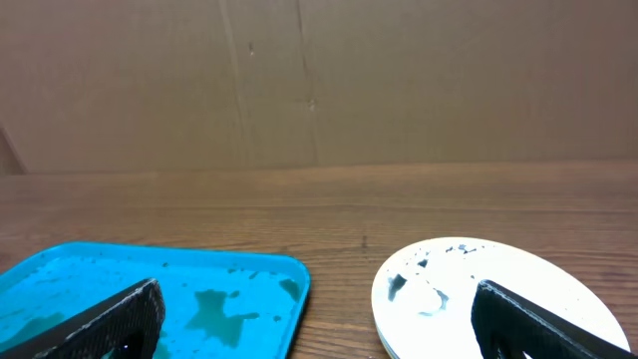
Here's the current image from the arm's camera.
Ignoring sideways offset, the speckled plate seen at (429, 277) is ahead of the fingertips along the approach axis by 183 mm.
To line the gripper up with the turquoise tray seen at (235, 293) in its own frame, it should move 89 mm left and 191 mm down.
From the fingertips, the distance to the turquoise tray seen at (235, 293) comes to 289 mm.
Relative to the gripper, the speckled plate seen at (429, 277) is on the right.
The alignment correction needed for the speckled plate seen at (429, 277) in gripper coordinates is 113 mm right and 155 mm down.
